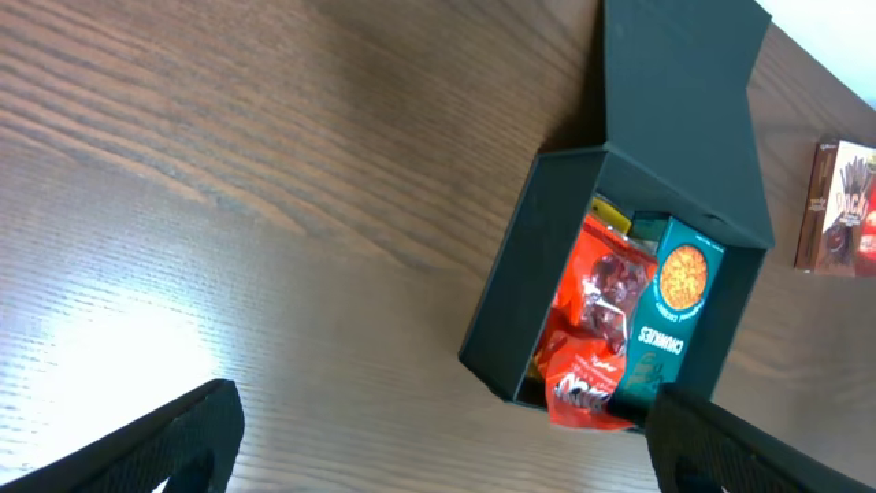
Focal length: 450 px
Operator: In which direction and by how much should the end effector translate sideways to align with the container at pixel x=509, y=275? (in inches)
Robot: 2.1 inches right
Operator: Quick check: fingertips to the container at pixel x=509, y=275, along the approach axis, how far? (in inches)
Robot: 9.0 inches
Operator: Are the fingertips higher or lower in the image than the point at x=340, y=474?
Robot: higher
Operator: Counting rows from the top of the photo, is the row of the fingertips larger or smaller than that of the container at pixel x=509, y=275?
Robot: larger
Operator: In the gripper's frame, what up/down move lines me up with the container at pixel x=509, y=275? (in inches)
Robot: 3.9 inches down
